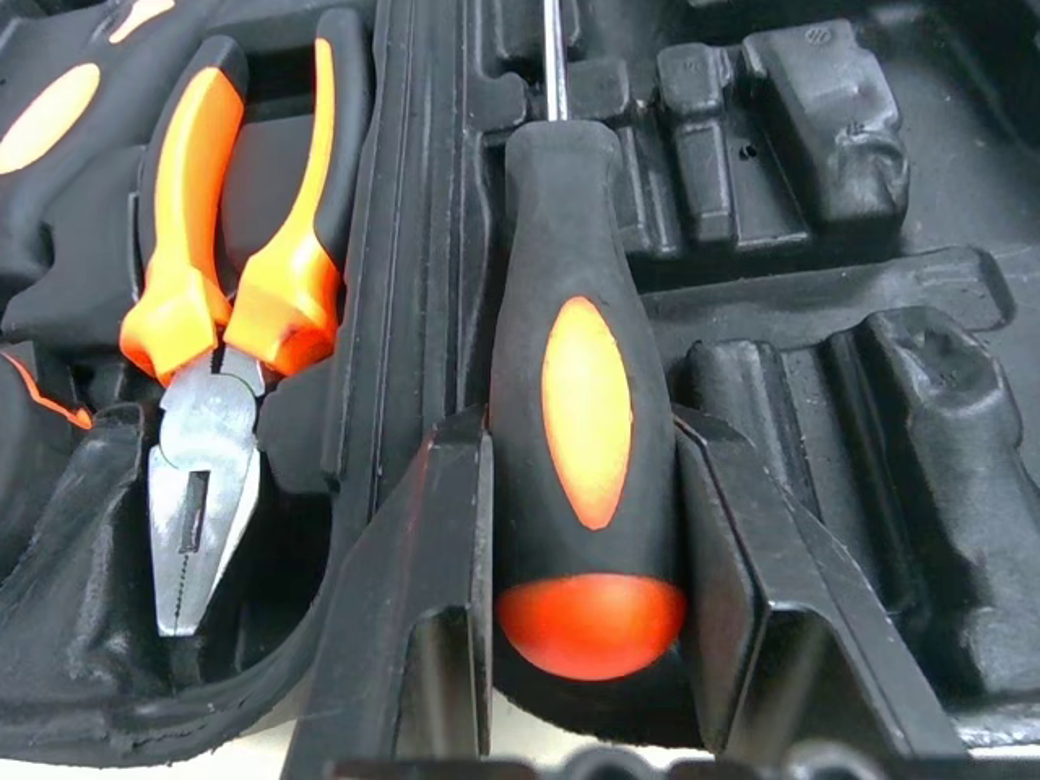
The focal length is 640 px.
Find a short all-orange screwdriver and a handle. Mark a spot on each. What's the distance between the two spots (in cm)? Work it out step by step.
Short all-orange screwdriver: pixel (590, 602), depth ≈ 6.9 cm
Handle: pixel (283, 324), depth ≈ 11.9 cm
Gap across the image ≈ 6.2 cm
Depth gap = 11.9 - 6.9 = 5.0 cm
Distance = √(gap across the image² + depth gap²) = √(6.2² + 5.0²) = 8.0 cm
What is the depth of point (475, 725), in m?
0.06
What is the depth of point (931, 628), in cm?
8.7
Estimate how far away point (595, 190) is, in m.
0.10
